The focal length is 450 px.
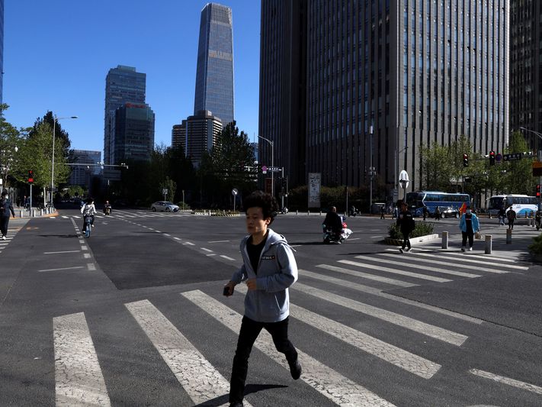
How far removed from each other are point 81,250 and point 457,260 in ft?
39.2

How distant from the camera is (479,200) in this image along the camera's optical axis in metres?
72.3

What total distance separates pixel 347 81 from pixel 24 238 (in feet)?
213

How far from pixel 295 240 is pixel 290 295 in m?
12.0

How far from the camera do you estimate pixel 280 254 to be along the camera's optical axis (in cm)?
347

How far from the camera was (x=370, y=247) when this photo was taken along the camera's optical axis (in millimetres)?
17140

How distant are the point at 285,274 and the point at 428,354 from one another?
2.52 meters

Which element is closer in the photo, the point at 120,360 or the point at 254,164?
the point at 120,360

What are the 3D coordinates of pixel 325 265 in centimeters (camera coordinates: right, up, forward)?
(148, -168, 1215)

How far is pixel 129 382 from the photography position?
13.5 ft

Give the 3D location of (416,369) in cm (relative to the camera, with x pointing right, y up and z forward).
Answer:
(148, -168, 450)

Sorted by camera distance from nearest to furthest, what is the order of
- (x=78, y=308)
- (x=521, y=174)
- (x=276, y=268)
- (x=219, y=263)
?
(x=276, y=268) < (x=78, y=308) < (x=219, y=263) < (x=521, y=174)

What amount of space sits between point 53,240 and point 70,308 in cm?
1220

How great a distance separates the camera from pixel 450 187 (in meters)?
62.6

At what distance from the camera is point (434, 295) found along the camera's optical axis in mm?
8156

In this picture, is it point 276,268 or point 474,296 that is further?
point 474,296

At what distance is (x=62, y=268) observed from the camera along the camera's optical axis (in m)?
11.1

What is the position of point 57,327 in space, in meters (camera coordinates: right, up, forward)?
(-2.82, -1.63, 5.97)

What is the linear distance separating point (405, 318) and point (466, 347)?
1.37m

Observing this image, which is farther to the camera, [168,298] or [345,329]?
[168,298]

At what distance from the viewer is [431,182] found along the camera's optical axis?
63147 millimetres

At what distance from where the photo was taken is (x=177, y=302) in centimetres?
748

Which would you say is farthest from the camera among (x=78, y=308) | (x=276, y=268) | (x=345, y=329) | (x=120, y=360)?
(x=78, y=308)
